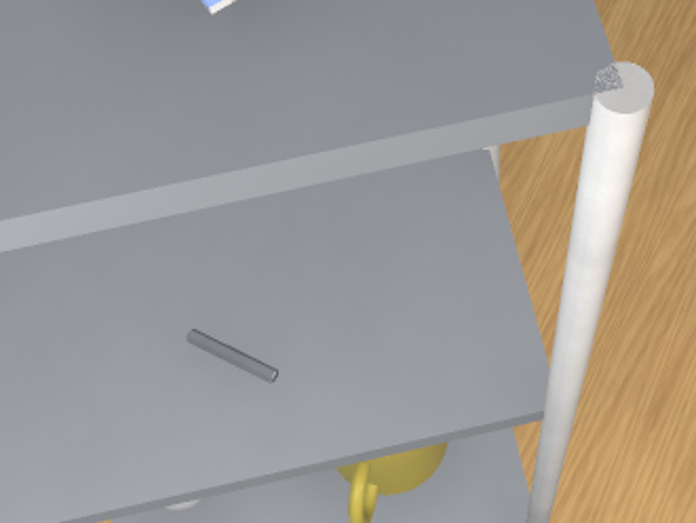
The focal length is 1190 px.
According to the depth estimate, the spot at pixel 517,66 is 30.2 centimetres from the camera.
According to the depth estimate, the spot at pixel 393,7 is 31.3 centimetres from the camera.
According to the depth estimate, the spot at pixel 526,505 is 83.8 centimetres from the camera.
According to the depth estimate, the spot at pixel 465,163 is 62.0 centimetres from the camera.
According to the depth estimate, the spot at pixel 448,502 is 84.5 centimetres from the camera.
